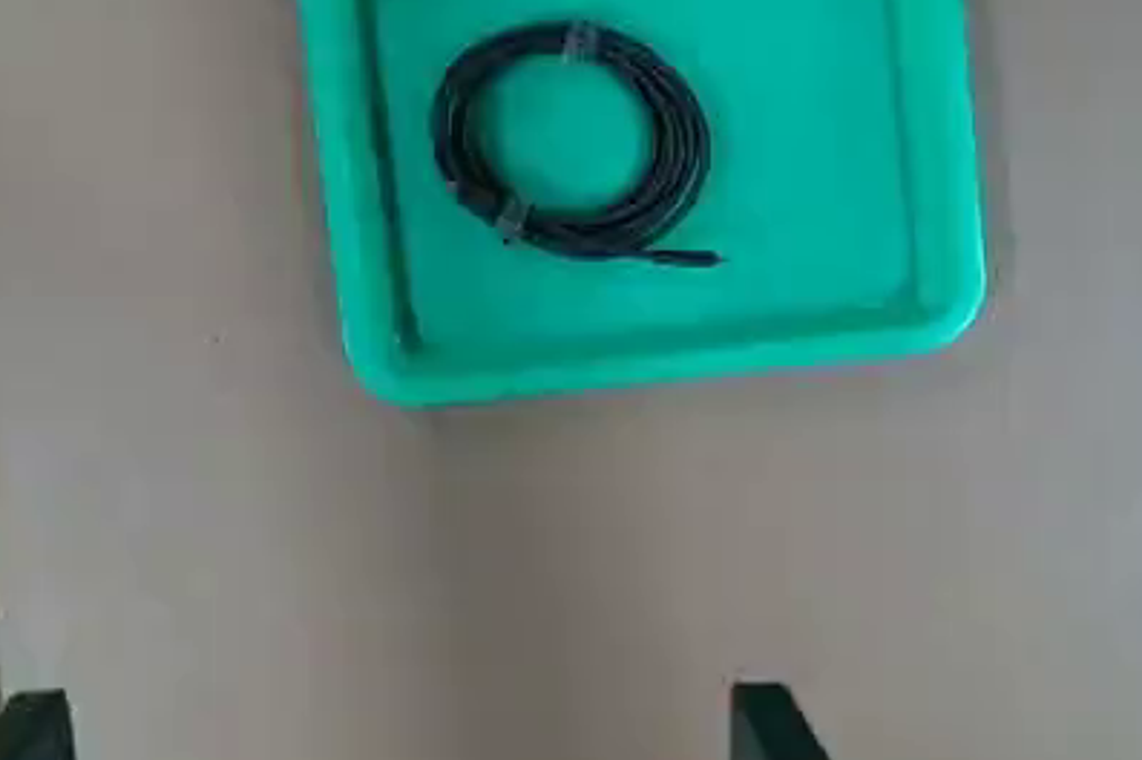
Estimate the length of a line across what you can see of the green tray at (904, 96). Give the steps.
Actual size ≈ 34.2 cm
Edge pixels: (317, 156), (971, 82)
Size in the image = √((971 − 317)² + (156 − 82)²) = 658 px
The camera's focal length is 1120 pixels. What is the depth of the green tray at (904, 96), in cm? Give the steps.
Depth = focal length × actual size / size in the image = 1120 × 34.2 / 658 = 58.2 cm
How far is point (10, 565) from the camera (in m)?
0.662
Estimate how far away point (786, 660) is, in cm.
61.9
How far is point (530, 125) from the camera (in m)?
0.611
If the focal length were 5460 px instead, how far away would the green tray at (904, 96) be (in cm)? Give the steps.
Depth = focal length × actual size / size in the image = 5460 × 34.2 / 658 = 283.8 cm
